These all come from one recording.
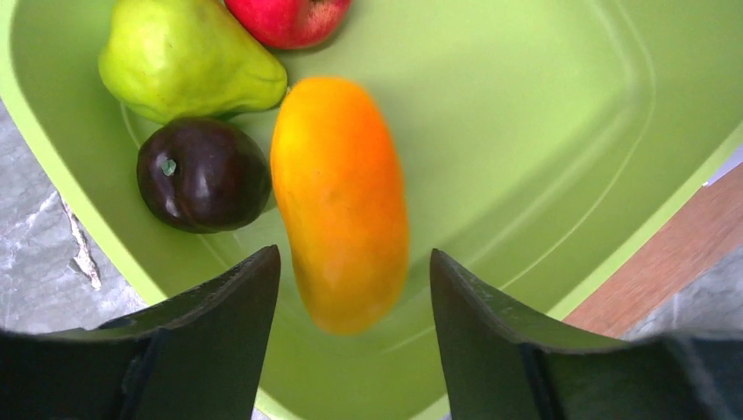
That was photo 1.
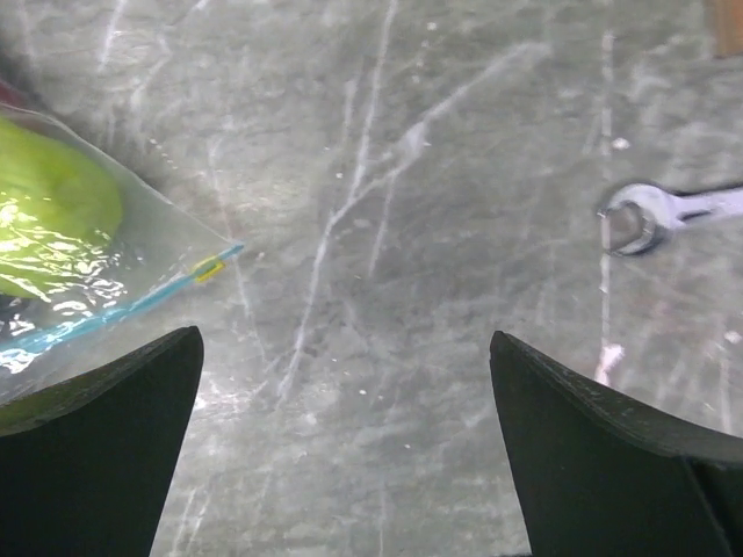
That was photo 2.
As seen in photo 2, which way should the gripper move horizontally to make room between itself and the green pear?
right
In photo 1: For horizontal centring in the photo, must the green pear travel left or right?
right
